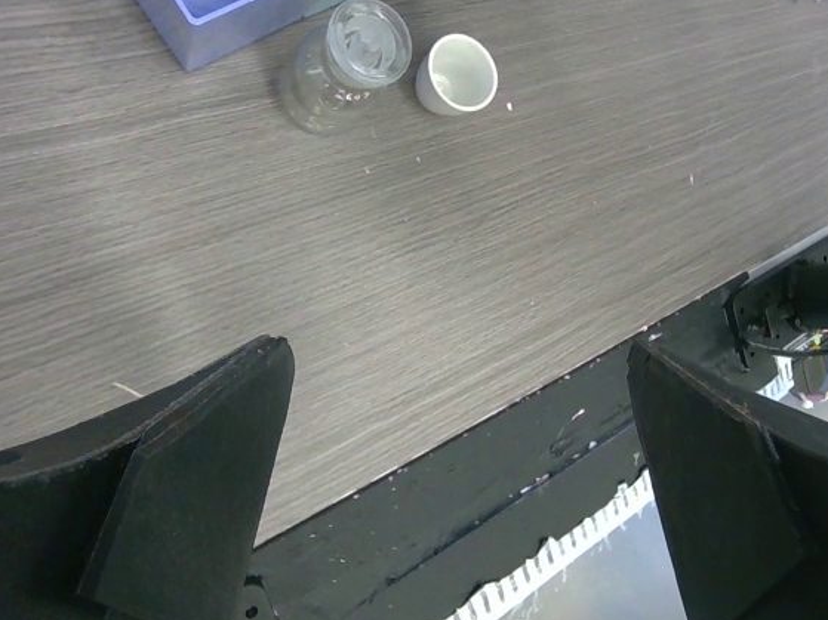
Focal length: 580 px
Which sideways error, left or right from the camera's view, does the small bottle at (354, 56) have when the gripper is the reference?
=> Left
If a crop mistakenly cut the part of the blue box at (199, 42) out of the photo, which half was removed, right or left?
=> Left
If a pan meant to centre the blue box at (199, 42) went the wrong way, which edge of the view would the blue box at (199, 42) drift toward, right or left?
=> Left
